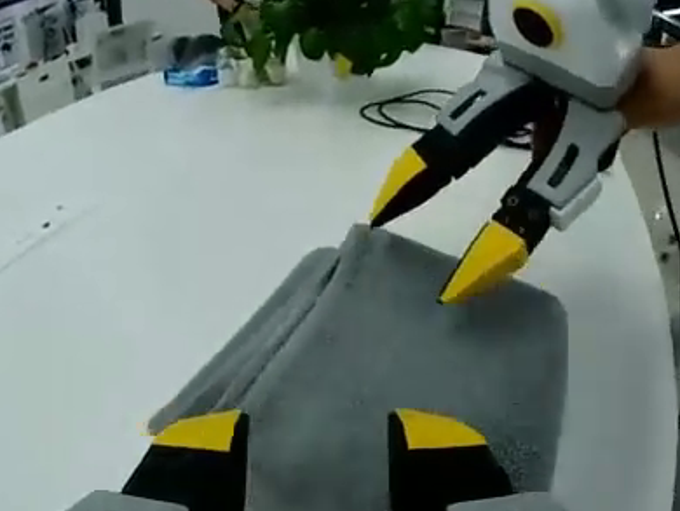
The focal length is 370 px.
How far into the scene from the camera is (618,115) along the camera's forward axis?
0.143m

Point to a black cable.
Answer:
(407, 110)

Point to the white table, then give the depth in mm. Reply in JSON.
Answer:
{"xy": [49, 276], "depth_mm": 255}

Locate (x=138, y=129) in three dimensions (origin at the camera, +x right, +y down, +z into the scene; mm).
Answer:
(-334, -207, 524)

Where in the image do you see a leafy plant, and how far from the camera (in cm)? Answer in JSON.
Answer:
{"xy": [337, 6], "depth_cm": 49.9}

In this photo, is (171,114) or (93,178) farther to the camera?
(171,114)

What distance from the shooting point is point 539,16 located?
128 millimetres

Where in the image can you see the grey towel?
(398, 400)

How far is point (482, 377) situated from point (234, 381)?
13.9 cm

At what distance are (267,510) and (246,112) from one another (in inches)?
22.63

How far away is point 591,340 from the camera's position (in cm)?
23.3

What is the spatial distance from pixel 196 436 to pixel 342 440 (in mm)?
94

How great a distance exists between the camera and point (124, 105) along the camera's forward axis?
65.2 centimetres

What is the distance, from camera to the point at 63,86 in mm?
1716

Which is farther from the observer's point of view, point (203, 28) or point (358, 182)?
point (203, 28)

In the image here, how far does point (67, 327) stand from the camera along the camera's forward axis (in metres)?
0.218

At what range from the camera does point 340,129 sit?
20.40 inches

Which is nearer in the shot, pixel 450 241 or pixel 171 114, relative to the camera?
pixel 450 241

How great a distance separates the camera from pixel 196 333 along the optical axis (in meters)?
0.229

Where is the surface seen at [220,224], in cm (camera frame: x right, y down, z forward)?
(-10.9, -2.8, 32.5)

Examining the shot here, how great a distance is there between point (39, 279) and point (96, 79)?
2.437m
